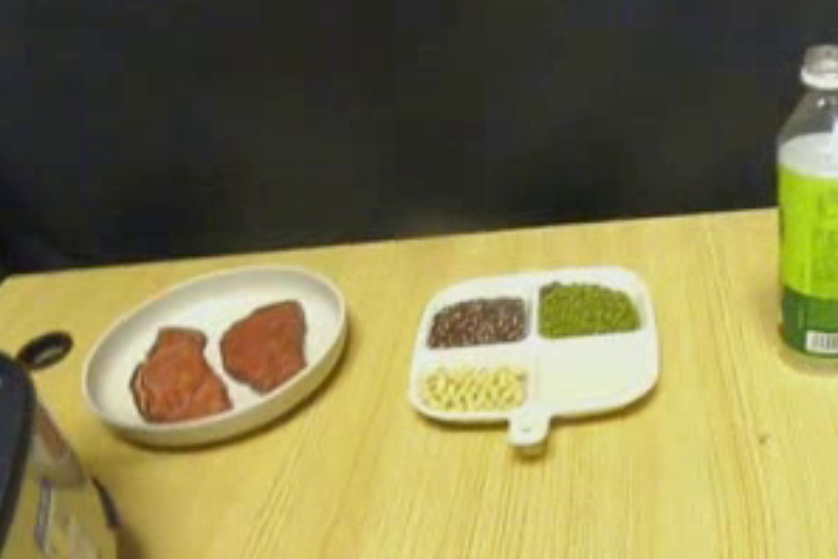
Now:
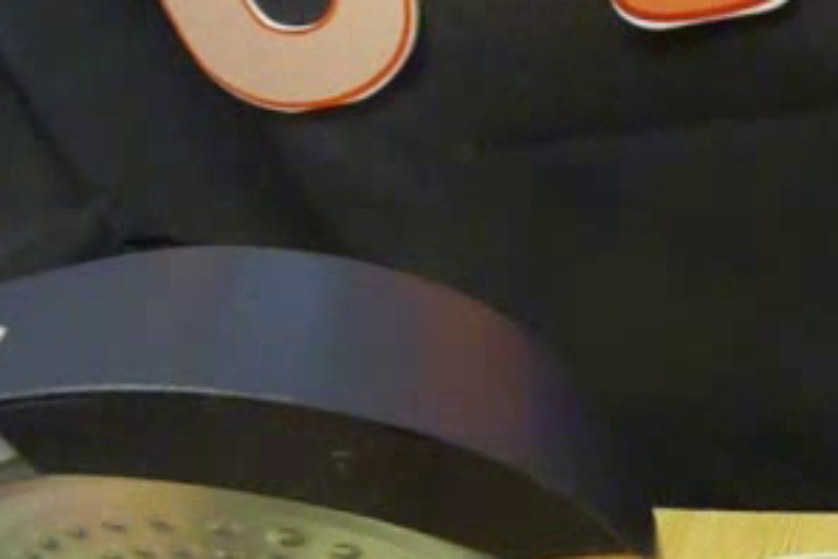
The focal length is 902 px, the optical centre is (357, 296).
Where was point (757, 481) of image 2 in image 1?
[224, 229]
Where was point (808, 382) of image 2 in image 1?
[241, 150]
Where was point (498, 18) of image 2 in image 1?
out of view
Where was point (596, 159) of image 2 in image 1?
out of view
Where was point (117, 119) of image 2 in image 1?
out of view
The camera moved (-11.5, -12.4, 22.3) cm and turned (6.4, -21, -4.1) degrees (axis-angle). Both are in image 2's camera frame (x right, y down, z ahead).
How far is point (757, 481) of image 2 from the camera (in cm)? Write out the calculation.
Same point in image 1: (224, 229)
Lens distortion: too large to triangulate
Depth ≈ 63.1 cm
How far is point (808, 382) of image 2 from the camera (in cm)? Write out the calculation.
Same point in image 1: (241, 150)
Lens distortion: too large to triangulate
Depth ≈ 56.9 cm
